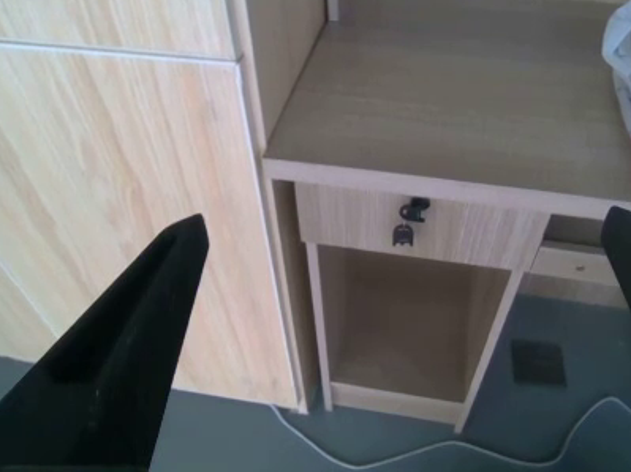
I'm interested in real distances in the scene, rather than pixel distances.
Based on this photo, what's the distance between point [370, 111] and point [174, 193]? 0.230 m
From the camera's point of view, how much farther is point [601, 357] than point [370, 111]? 0.429 m
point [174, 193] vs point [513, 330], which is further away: point [513, 330]
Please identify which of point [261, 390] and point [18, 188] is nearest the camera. point [18, 188]
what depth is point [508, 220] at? 0.520 m
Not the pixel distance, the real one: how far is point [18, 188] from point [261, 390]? 0.479 m
